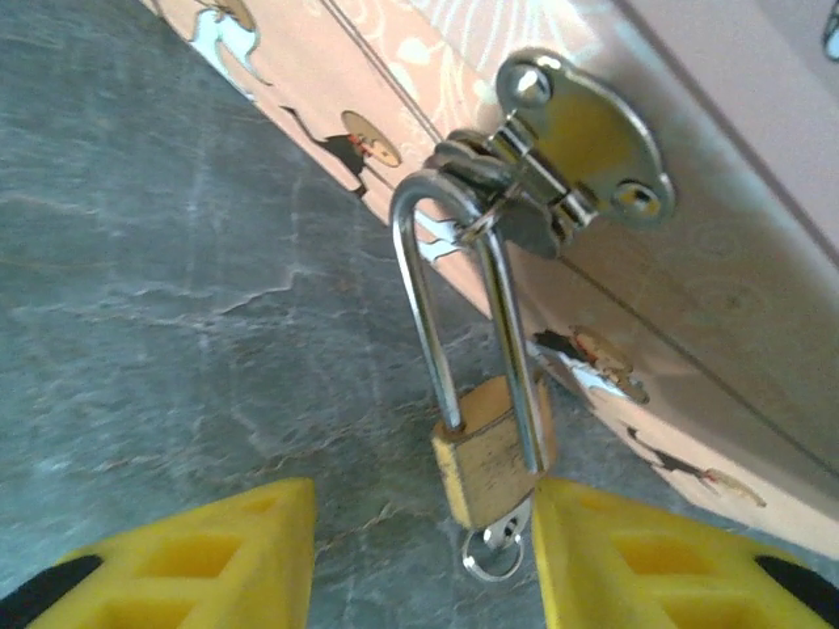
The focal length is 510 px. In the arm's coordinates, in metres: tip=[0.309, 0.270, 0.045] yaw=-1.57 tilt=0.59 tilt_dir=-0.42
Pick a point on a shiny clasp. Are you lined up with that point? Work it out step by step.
Shiny clasp: pixel (577, 144)
Where the gripper would land: (394, 468)
Gap right in the image ≈ 0.003 m
Gap up in the image ≈ 0.048 m
Image right, in the arm's axes = (cos(yaw), sin(yaw)) = (cos(-1.57), sin(-1.57)) = (0.001, -1.000)
Image up, in the arm's axes = (-sin(yaw), cos(yaw)) = (1.000, 0.001)
Move = gap right * image right + gap up * image up = 0.003 * (0.001, -1.000) + 0.048 * (1.000, 0.001) = (0.048, -0.003) m
Goal = tip + move = (0.309, 0.270) + (0.048, -0.003) = (0.357, 0.267) m
Distance to move = sqrt(0.048^2 + (-0.003)^2) = 0.048 m
Lined up (within 0.02 m)? 0.048 >= 0.02, so no
